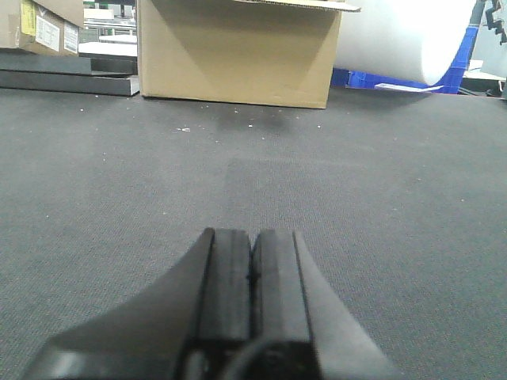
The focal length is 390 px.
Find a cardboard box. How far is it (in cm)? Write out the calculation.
Pixel: (219, 51)
Edges: (139, 43), (335, 55)
Apparent size = sqrt((335 - 139)^2 + (55 - 43)^2) = 196 px
Actual size: about 43.4 cm
Distance from the camera = focal length * actual size / apparent size = 390 * 43.4 / 196 = 86.4 cm
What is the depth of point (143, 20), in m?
0.816
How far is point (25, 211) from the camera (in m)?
0.403
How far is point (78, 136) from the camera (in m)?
0.630
